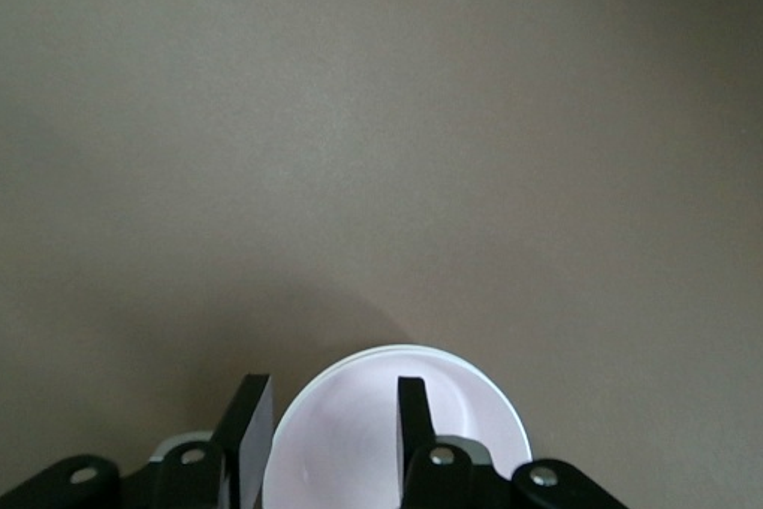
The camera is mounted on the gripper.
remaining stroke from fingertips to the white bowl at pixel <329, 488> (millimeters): 98
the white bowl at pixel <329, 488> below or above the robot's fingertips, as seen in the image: below
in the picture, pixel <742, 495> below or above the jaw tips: below
